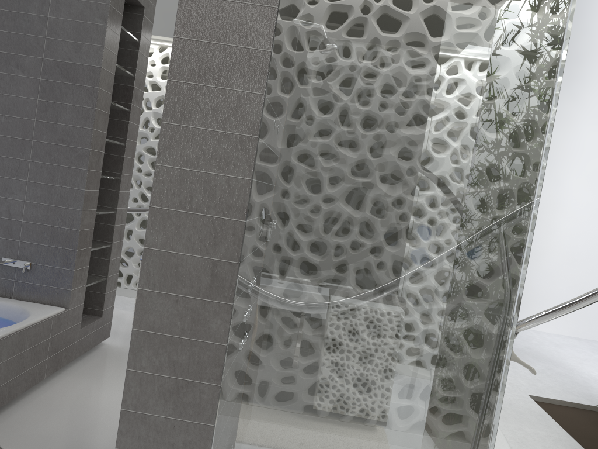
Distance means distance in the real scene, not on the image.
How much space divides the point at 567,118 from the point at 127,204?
7.19m

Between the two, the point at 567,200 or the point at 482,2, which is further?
the point at 567,200

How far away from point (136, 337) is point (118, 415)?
165 cm

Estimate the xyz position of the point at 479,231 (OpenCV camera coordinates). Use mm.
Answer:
(558, 21, 1600)

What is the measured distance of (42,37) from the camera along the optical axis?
334cm

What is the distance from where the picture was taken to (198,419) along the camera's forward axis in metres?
1.67

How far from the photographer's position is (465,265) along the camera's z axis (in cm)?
161

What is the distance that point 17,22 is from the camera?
3.34 meters

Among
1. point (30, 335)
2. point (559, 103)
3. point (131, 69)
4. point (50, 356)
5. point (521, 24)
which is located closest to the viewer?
point (521, 24)

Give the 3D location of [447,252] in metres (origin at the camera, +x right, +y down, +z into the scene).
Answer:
(0.46, 0.09, 1.61)

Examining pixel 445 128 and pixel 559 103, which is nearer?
pixel 445 128

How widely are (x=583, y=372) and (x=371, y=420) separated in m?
5.77

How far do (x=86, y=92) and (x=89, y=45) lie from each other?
0.30 m

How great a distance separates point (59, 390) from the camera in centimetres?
323

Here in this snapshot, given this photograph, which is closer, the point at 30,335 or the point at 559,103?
the point at 30,335

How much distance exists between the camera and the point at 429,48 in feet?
5.18

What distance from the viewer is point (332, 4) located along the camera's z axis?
1588mm

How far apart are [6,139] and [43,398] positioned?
167 centimetres

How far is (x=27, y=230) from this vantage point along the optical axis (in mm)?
3412

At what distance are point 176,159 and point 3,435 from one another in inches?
77.5

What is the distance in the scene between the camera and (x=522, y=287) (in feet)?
5.26

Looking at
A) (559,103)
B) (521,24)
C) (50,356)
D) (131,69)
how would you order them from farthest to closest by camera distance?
1. (559,103)
2. (131,69)
3. (50,356)
4. (521,24)

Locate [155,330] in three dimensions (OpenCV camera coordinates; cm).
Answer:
(-46, 34, 166)
